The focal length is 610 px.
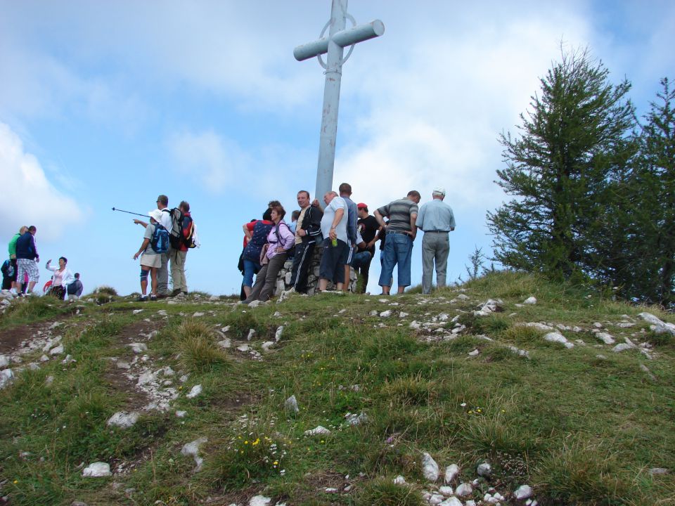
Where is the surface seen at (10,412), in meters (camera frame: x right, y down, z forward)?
(-3.30, 1.61, 6.20)

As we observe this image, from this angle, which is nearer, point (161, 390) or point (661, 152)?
point (161, 390)

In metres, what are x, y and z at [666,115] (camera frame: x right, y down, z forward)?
(9.46, -3.96, 17.70)

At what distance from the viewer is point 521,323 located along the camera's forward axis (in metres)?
7.04

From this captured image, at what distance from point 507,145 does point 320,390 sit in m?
12.6

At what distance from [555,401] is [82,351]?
17.6 feet

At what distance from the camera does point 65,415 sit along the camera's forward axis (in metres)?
5.84

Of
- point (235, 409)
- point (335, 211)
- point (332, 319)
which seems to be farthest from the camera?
point (335, 211)

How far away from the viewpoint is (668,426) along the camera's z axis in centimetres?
478

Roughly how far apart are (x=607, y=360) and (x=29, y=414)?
5713 millimetres

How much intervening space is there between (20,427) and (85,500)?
166cm

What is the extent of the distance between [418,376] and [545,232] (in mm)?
11235

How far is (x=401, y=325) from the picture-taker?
7.44 meters

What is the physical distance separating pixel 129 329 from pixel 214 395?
2898 millimetres

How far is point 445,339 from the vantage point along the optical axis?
6.71m

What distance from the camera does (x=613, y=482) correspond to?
3.93 metres

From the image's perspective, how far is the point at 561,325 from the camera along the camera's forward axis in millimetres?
7363

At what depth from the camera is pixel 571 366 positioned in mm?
5852

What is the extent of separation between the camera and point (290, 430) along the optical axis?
5160 millimetres

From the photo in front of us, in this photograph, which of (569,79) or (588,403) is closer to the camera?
(588,403)

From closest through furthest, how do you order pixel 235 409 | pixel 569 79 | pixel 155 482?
pixel 155 482 < pixel 235 409 < pixel 569 79

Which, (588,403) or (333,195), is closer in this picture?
(588,403)

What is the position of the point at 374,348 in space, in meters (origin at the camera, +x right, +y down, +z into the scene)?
(0.38, 1.00, 6.39)
